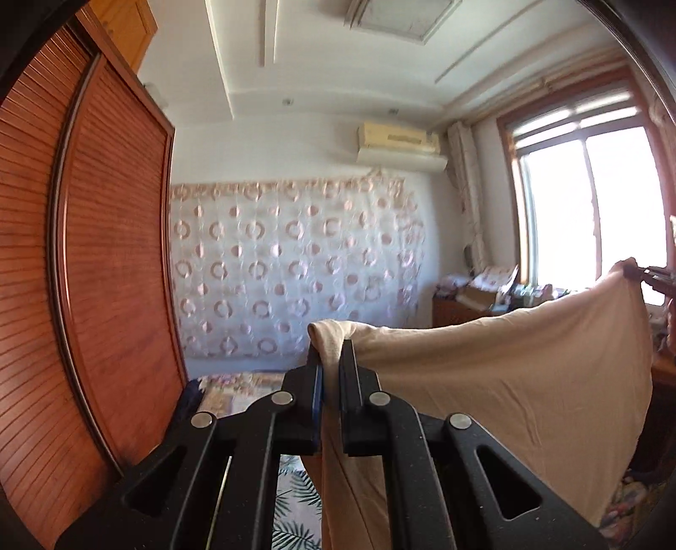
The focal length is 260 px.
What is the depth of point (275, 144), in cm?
185.8
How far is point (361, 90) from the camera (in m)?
1.62
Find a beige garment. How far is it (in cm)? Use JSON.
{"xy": [507, 372], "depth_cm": 14.0}
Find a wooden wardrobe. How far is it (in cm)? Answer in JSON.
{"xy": [106, 254], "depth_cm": 53.9}
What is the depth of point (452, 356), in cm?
13.9
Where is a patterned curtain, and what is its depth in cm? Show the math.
Location: (292, 271)
Edges: (293, 180), (302, 355)
Apparent size = sqrt((302 - 293)**2 + (355 - 180)**2) = 175 px
Real size ~ 138.0 cm
Distance from the camera = focal length * real size / apparent size = 260 * 138.0 / 175 = 205.0 cm
